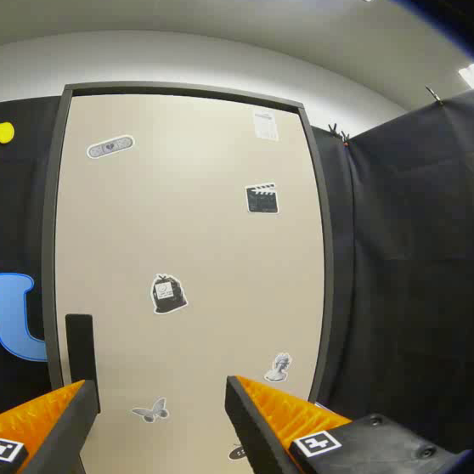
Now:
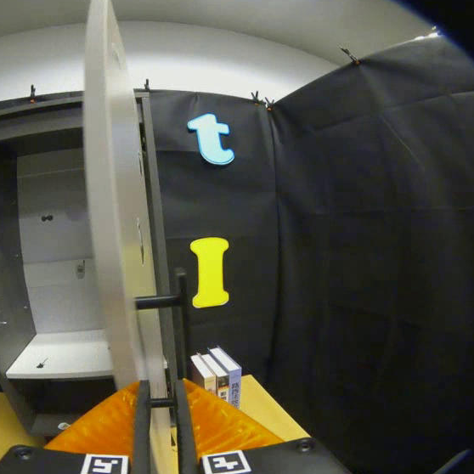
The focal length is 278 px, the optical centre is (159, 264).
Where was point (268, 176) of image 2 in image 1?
[347, 215]
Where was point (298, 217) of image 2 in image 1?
[376, 260]
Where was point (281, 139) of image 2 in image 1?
[360, 178]
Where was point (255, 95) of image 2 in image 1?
[333, 128]
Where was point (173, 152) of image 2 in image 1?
hidden
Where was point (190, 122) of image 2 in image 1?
hidden
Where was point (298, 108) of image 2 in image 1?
[379, 145]
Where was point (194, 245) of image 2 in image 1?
hidden
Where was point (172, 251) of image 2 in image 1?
hidden
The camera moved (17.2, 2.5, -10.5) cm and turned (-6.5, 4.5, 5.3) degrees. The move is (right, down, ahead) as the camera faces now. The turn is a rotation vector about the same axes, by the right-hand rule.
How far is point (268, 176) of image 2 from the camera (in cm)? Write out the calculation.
Same point in image 1: (347, 215)
Lens distortion: too large to triangulate
Depth ≈ 94.8 cm
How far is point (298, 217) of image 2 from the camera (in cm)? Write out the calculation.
Same point in image 1: (376, 260)
Lens distortion: too large to triangulate
Depth ≈ 87.8 cm
